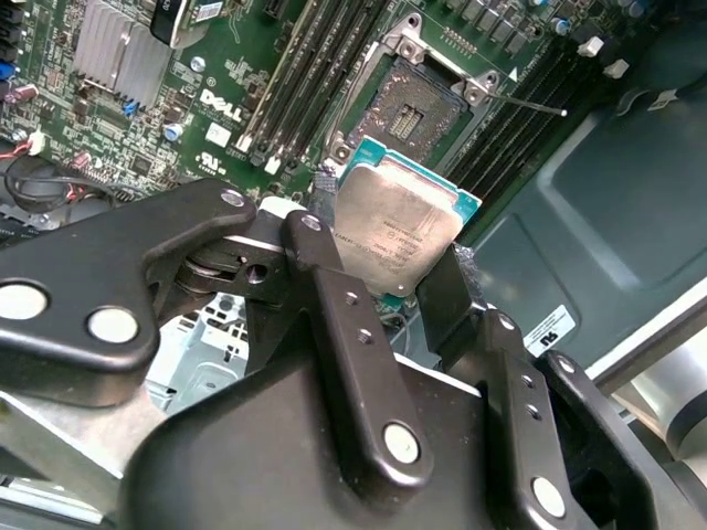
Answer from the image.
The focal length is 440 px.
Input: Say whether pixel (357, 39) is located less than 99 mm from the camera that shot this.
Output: No.
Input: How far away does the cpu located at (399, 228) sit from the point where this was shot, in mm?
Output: 142 mm.
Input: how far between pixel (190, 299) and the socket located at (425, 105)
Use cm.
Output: 20.7 cm.
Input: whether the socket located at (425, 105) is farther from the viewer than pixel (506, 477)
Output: Yes.
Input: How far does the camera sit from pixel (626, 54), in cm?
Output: 24.2 cm.
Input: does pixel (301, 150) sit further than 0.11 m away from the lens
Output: Yes.
